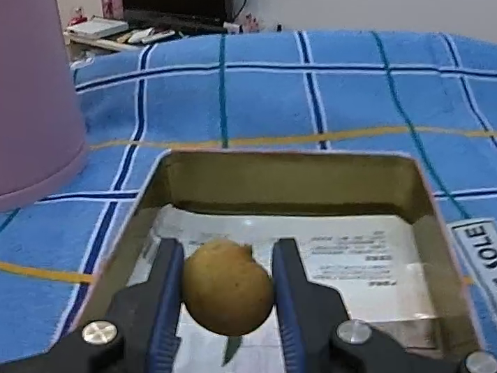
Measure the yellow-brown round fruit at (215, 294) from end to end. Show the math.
True size ~ 2.2 cm
Edges: (189, 312), (261, 266)
Apparent size = sqrt((261 - 189)**2 + (312 - 266)**2) = 85 px
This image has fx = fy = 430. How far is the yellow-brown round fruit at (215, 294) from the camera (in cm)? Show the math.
Depth = focal length * true size / apparent size = 430 * 2.2 / 85 = 11.1 cm
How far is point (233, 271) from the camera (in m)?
0.106
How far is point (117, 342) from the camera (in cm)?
7.5
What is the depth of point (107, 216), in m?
0.272
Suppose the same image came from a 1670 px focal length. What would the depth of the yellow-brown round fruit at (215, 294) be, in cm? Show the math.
Depth = focal length * true size / apparent size = 1670 * 2.2 / 85 = 43.2 cm
